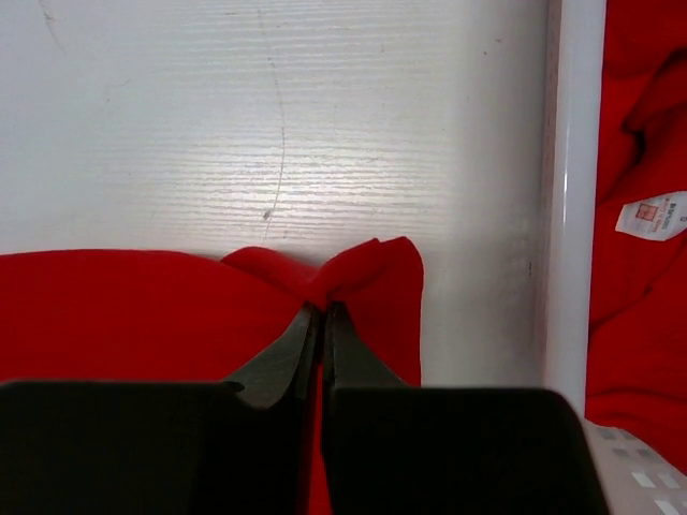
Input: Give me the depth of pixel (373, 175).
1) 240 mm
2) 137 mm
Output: 1
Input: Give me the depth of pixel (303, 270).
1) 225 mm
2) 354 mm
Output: 1
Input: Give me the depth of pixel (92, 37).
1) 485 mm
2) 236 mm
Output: 2
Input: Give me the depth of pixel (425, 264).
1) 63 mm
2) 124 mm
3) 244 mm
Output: 3
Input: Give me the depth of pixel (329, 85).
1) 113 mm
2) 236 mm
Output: 2
